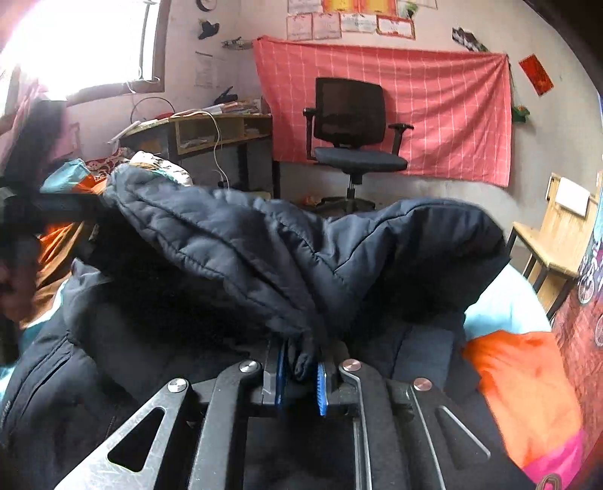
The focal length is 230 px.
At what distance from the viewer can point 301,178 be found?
1.71 metres

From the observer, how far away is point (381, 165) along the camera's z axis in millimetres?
984

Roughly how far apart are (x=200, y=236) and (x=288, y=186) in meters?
1.79

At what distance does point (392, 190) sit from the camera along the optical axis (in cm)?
154.3

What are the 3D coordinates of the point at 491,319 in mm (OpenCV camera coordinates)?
(248, 73, 211)

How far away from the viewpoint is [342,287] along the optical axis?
10.8 cm

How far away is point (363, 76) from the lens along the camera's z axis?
3.661 ft

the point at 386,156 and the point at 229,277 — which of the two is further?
the point at 386,156

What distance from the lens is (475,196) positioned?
131.8 cm

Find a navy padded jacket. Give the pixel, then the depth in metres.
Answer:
(264,241), 0.106 metres

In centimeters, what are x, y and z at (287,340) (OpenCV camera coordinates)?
(-0.4, 3.2, 9.2)

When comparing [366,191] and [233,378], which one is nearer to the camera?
[233,378]

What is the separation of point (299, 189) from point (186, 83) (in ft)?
3.83

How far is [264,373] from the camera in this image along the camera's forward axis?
2.94 inches

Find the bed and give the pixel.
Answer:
(505, 305)

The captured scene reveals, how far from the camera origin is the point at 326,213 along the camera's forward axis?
152.2cm

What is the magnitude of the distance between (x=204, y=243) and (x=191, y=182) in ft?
2.06

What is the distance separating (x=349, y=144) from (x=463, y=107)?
0.92m

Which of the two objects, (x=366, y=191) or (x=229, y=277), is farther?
(x=366, y=191)
